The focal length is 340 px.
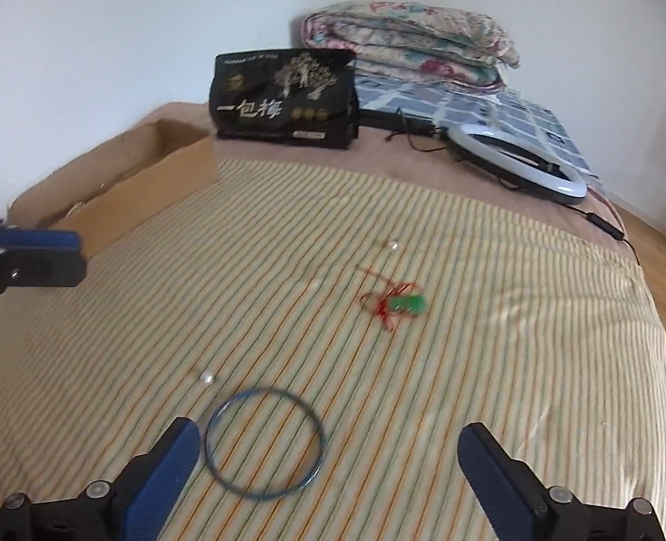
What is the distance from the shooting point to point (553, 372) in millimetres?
207

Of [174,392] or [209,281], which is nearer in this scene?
[174,392]

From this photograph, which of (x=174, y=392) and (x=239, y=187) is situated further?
(x=239, y=187)

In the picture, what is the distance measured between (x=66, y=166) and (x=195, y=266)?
29.9 centimetres

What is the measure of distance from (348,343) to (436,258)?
120mm

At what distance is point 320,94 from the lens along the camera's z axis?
0.441 m

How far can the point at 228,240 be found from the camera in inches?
11.92

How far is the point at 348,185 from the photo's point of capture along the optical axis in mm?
383

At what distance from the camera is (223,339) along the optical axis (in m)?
0.224

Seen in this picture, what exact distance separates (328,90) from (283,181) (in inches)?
6.65

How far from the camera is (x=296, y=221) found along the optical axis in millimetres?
328

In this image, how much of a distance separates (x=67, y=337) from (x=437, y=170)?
1.552ft

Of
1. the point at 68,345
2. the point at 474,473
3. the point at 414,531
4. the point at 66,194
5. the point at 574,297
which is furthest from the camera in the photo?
the point at 66,194

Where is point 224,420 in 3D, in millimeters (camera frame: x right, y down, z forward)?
(-65, 88, 180)

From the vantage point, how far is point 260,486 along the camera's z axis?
15.2 centimetres

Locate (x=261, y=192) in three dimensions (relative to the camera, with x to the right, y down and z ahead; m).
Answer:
(-0.079, -0.091, 0.370)

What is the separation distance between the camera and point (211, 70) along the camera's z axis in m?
0.789
